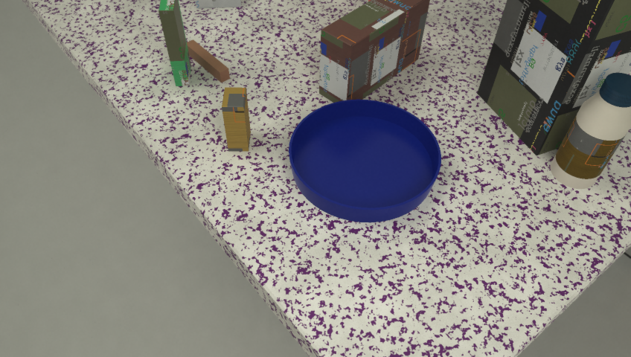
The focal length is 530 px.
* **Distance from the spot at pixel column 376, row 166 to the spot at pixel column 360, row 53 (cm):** 11.6
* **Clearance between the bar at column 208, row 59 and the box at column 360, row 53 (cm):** 10.6
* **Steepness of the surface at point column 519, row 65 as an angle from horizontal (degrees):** 90
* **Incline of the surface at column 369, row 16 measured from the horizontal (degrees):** 0
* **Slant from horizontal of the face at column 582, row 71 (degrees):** 90
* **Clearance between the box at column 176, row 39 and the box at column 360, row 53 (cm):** 14.8
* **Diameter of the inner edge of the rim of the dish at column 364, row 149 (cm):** 14.3
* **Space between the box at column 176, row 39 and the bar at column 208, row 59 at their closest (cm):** 0.9
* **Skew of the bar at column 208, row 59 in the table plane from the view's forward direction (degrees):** 43
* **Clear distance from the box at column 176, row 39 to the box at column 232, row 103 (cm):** 9.2
